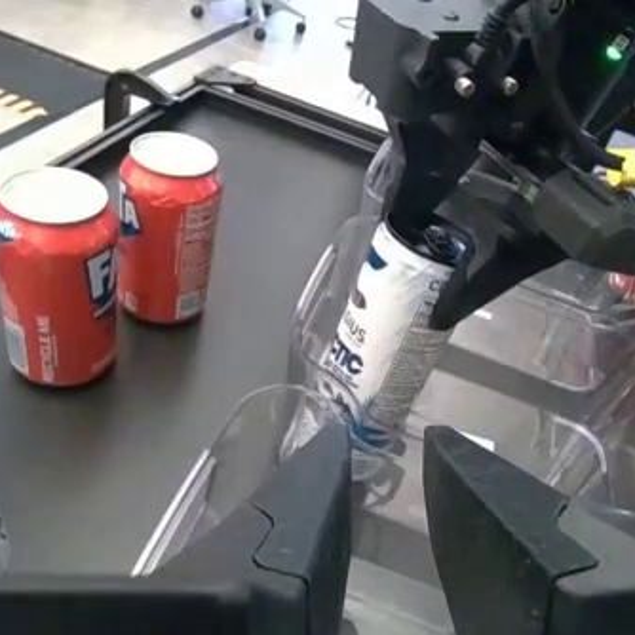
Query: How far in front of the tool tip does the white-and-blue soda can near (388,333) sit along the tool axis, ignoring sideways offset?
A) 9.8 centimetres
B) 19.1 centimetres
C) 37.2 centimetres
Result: B) 19.1 centimetres
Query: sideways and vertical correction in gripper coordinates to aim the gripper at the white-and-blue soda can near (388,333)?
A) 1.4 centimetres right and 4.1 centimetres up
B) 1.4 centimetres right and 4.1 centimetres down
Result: B) 1.4 centimetres right and 4.1 centimetres down
